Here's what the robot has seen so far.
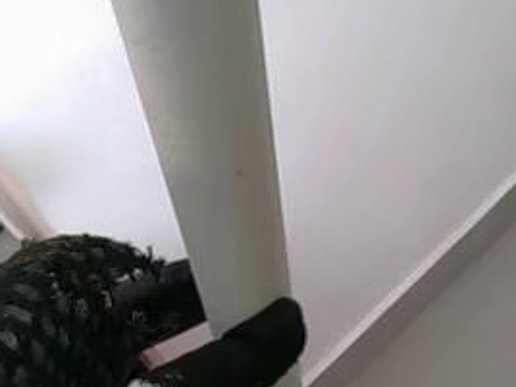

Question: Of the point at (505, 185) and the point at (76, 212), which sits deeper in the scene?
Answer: The point at (505, 185) is further away.

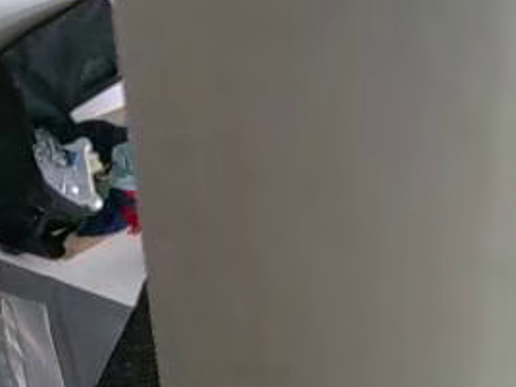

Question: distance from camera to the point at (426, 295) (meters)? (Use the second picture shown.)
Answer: Somewhere near 0.05 m.

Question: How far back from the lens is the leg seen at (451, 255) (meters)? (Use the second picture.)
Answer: I'd say 0.05 m.

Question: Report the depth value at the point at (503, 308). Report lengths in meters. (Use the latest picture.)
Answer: Approximately 0.05 m.

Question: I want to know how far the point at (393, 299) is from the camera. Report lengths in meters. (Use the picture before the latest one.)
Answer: Looks like 1.43 m.

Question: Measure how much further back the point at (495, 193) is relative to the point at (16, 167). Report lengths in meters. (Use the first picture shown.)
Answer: Depth difference is 0.39 m.

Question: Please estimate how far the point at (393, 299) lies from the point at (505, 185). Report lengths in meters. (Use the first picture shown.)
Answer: I get 0.33 m.

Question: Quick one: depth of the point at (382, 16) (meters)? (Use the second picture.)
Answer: I'd say 0.05 m.

